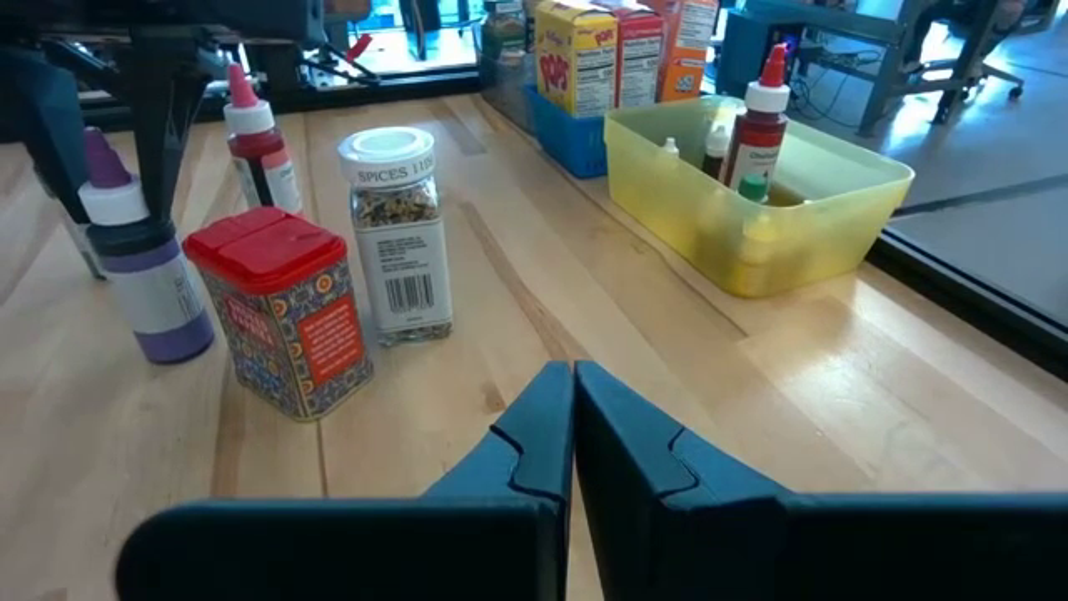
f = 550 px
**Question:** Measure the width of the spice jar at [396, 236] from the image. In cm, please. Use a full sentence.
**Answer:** The physical width of the spice jar at [396, 236] comes out to 4.1cm.

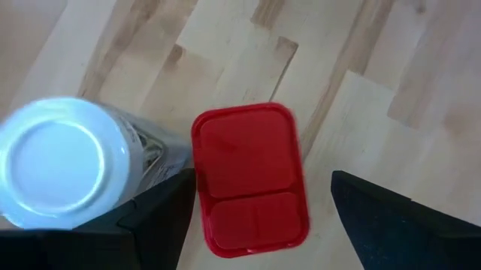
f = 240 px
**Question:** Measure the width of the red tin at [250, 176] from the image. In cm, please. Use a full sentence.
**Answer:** The physical width of the red tin at [250, 176] comes out to 4.7cm.

